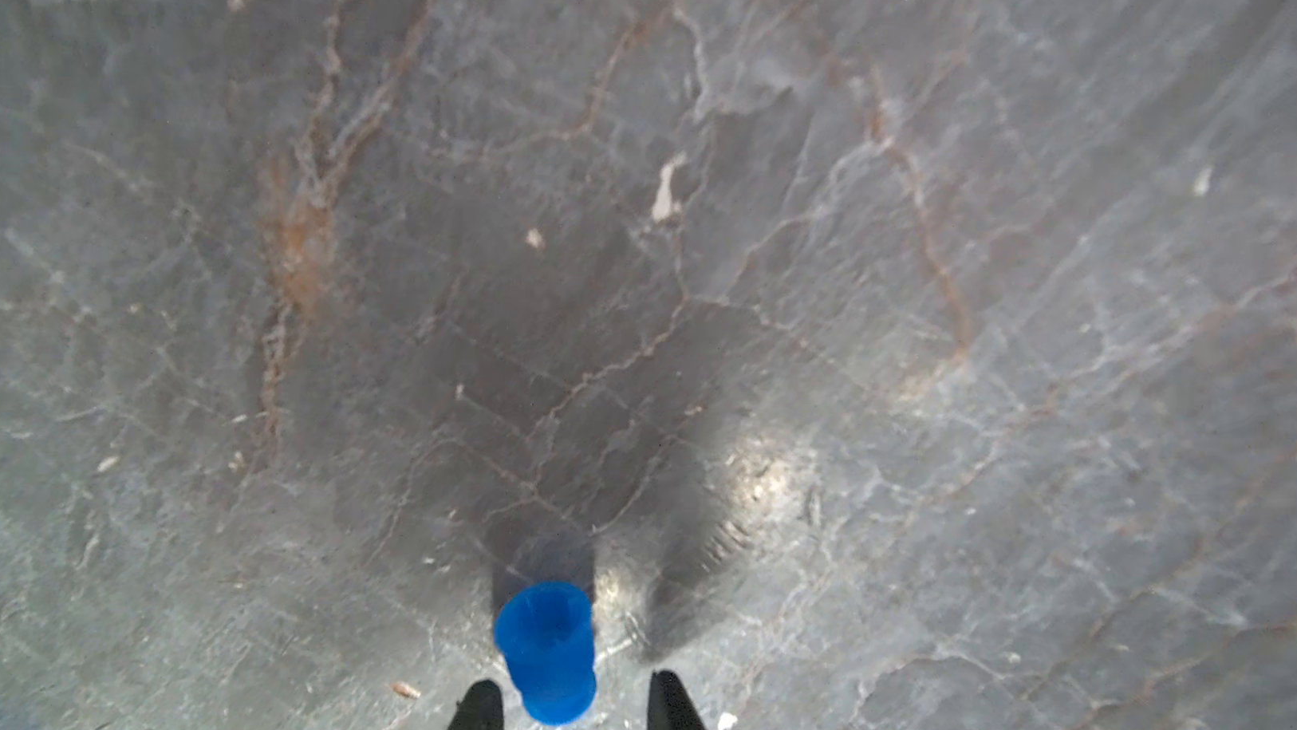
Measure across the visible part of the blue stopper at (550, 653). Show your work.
Actual size ≈ 1.6 cm
Endpoints: (505, 657), (593, 650)
Size in the image = sqrt((593 - 505)^2 + (657 - 650)^2) = 88 px
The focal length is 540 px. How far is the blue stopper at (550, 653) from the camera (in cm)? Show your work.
Distance = focal length * actual size / size in the image = 540 * 1.6 / 88 = 9.8 cm
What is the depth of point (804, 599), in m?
0.098
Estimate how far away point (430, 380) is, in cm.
8.8
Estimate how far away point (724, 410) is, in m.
0.087
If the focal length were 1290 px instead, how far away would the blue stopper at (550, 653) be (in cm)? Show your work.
Distance = focal length * actual size / size in the image = 1290 * 1.6 / 88 = 23.5 cm
